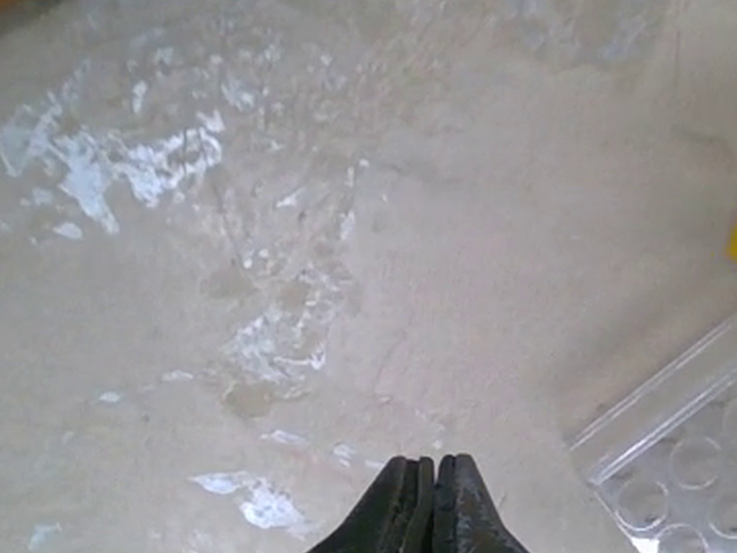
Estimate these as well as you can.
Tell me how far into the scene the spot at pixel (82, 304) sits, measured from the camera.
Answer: 28.5 centimetres.
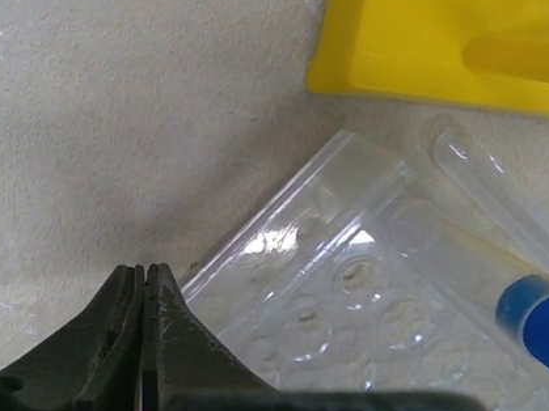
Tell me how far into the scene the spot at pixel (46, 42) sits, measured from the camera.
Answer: 13.5 centimetres.
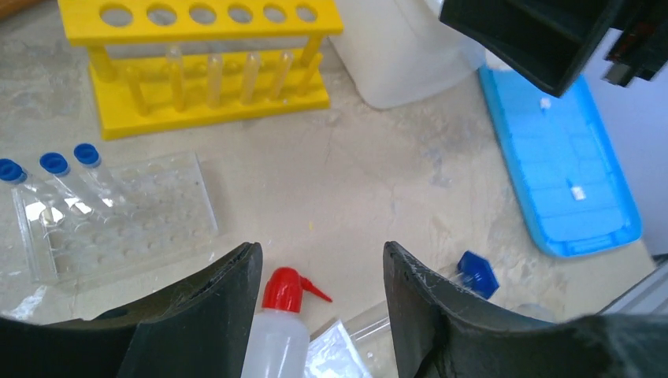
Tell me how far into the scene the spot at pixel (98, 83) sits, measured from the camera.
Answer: 31.2 centimetres.
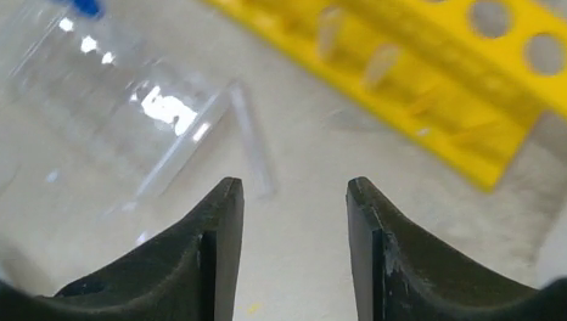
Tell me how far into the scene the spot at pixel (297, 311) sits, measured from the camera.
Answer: 33.4 centimetres.
